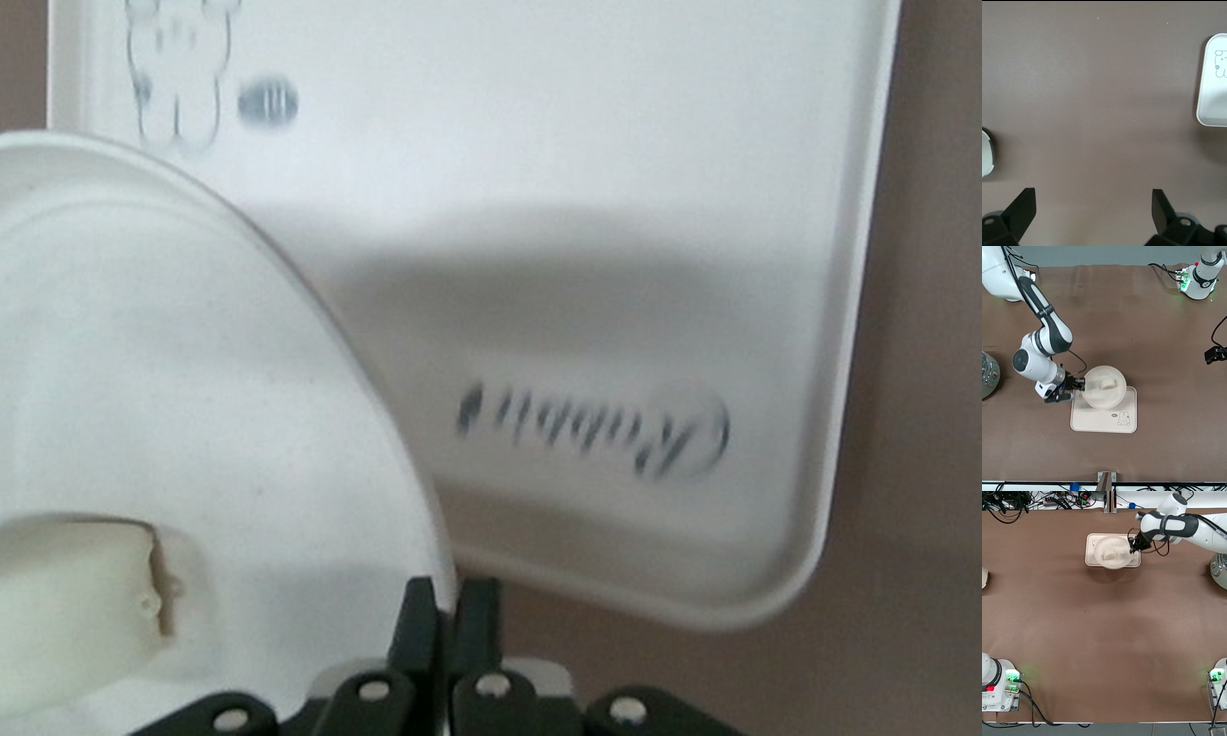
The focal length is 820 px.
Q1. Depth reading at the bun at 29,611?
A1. roughly 7.5 inches

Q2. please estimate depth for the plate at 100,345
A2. roughly 7.9 inches

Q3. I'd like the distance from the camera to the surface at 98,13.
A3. roughly 12.2 inches

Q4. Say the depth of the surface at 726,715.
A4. roughly 9.4 inches

